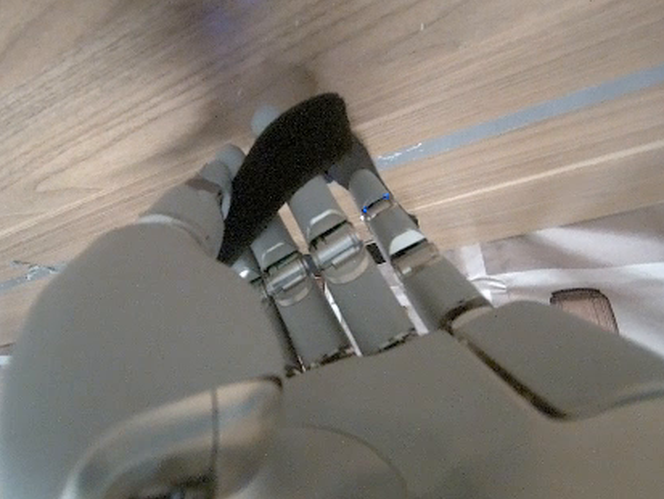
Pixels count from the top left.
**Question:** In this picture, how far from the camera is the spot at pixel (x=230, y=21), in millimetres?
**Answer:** The range from the camera to the spot at pixel (x=230, y=21) is 135 millimetres.

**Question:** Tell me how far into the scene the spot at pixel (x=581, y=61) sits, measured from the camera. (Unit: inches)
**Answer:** Seen from the camera, the spot at pixel (x=581, y=61) lies at a depth of 7.9 inches.

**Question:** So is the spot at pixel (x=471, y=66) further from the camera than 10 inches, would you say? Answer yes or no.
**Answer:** no

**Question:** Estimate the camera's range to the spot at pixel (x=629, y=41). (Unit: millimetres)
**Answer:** Measured from the camera, the spot at pixel (x=629, y=41) is 196 millimetres away.

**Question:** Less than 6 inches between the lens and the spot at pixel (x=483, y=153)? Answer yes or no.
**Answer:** no

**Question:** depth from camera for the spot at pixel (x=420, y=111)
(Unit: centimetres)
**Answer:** Seen from the camera, the spot at pixel (x=420, y=111) lies at a depth of 21.1 centimetres.

